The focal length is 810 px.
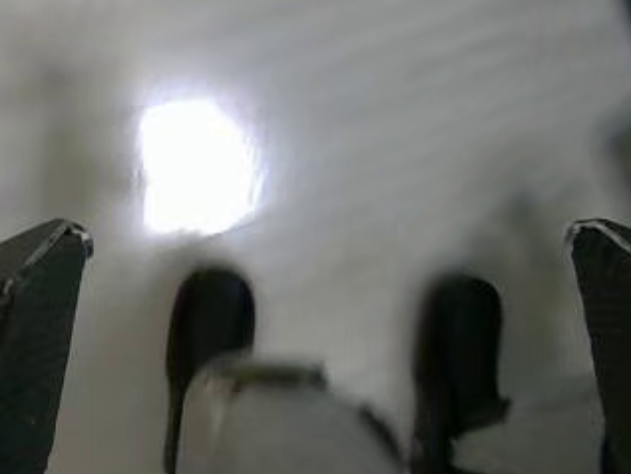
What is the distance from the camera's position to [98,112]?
2.109ft

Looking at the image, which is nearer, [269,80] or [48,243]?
[48,243]

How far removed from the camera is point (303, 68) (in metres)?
0.677

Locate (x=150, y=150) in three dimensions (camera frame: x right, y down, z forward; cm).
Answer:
(-13.7, -7.2, 65.4)

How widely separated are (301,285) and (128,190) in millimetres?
167

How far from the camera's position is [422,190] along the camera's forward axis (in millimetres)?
711

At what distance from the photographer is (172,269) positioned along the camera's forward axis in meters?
0.669

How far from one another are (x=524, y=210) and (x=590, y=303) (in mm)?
646

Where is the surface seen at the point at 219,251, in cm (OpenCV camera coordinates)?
(-8.1, 1.2, 67.6)

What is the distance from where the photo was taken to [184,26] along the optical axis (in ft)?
2.137

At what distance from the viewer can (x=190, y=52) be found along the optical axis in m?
0.654

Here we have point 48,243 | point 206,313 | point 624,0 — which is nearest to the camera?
point 48,243

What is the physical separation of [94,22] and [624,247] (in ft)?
1.981

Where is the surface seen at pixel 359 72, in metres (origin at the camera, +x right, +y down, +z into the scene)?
(0.037, -0.142, 0.689)

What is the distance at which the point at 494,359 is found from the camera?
2.269 feet

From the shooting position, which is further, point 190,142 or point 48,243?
point 190,142

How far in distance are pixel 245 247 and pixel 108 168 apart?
0.132 m

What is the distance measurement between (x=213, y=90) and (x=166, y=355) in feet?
0.733

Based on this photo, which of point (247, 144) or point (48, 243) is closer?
point (48, 243)

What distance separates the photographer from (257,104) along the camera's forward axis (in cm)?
67.1

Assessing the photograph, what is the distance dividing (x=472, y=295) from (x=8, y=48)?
43.2cm

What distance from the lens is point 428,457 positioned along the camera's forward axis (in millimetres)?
706

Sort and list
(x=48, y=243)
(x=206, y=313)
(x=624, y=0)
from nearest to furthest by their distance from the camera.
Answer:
(x=48, y=243)
(x=206, y=313)
(x=624, y=0)
